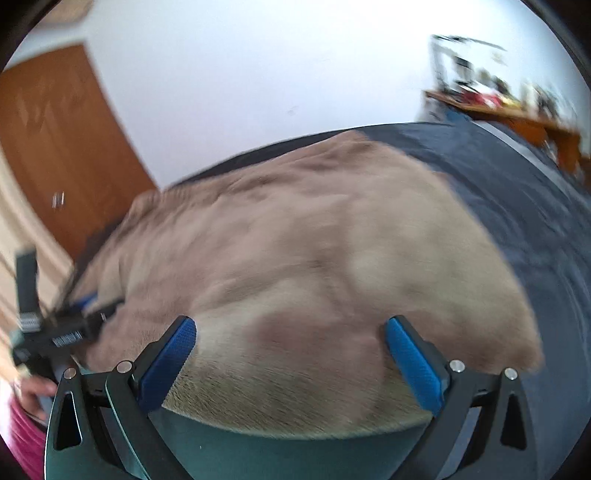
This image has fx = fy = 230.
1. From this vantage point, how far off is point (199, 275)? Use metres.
0.165 m.
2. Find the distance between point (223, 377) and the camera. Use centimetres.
10.2 cm.
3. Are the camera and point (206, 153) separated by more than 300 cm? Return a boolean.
False
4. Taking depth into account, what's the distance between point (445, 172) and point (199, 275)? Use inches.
Just about 12.3 in.
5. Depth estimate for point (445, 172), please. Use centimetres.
24.6 cm from the camera.
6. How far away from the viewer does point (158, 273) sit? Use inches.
Around 7.4 in.
